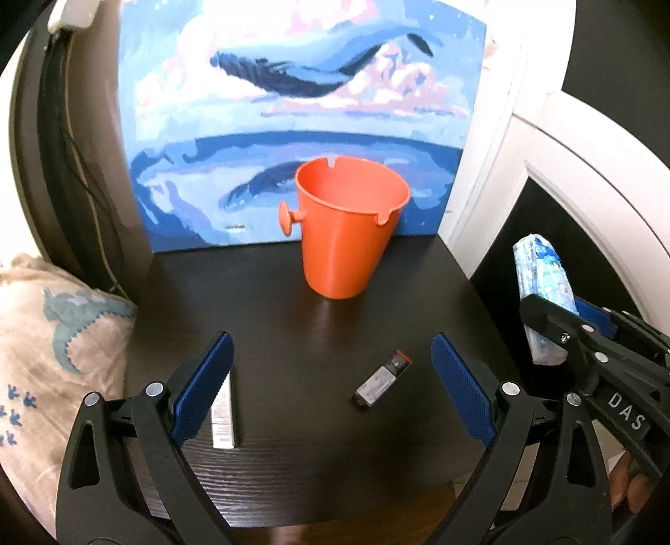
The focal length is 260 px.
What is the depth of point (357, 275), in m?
0.296
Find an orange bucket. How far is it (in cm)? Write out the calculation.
Position in the image: (359, 188)
Edge pixels: (306, 279), (365, 160)
Span in pixels = √((365 - 306)² + (279 - 160)²) = 133 px
Physical span ≈ 16.6 cm
Distance = focal length × physical span / span in pixels = 260 × 16.6 / 133 = 32.5 cm
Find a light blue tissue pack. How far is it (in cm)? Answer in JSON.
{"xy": [540, 273], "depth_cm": 10.8}
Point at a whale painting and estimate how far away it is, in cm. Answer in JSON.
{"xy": [233, 93], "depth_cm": 23.0}
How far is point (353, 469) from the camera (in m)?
0.189
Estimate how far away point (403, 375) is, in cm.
26.4
